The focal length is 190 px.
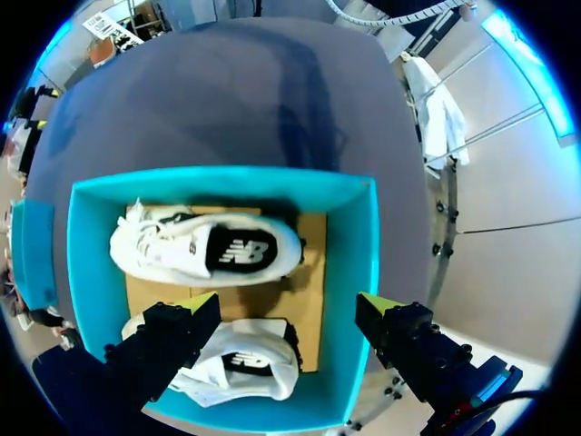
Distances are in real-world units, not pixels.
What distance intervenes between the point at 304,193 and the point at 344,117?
23.3 centimetres

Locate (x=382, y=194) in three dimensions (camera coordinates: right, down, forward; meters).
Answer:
(0.169, -0.050, 0.315)

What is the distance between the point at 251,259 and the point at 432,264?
148.5 centimetres

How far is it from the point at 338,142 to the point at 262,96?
169 millimetres

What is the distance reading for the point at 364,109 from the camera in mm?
332

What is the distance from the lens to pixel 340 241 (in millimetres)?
232

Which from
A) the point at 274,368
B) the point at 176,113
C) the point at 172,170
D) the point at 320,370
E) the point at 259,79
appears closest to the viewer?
the point at 172,170

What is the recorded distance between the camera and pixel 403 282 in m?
0.306

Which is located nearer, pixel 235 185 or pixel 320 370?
pixel 235 185

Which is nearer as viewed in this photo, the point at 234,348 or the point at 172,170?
the point at 172,170

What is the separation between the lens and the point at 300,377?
10.02 inches

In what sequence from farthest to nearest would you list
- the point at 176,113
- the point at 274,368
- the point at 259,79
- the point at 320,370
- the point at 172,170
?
the point at 259,79 → the point at 176,113 → the point at 320,370 → the point at 274,368 → the point at 172,170

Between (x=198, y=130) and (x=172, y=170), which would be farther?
(x=198, y=130)

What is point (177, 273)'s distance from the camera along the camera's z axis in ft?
0.574

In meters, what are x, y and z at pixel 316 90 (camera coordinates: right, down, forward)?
(0.056, -0.271, 0.324)

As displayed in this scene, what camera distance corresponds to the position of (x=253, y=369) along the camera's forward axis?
8.12 inches

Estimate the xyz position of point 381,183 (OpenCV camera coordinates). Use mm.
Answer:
(169, -71, 317)

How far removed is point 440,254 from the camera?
1149 mm

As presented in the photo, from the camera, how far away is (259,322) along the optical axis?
0.254 meters

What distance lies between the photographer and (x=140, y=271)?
0.617 ft

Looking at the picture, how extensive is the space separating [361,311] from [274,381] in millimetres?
190

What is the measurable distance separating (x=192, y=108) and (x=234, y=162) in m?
0.161

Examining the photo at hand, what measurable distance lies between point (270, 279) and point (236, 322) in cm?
13.2
